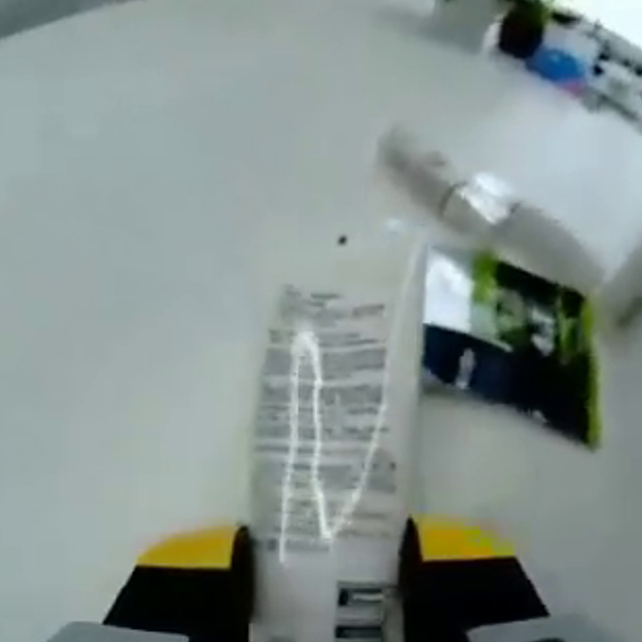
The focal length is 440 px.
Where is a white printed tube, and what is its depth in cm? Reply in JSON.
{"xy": [319, 491], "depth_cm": 11.0}
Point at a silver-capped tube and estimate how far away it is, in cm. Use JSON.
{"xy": [442, 189], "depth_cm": 29.0}
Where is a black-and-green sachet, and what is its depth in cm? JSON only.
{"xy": [512, 340], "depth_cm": 23.4}
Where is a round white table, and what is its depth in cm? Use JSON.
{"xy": [19, 344], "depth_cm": 19.4}
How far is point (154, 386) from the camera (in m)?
0.194
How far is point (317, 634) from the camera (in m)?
0.093
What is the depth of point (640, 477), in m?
0.194
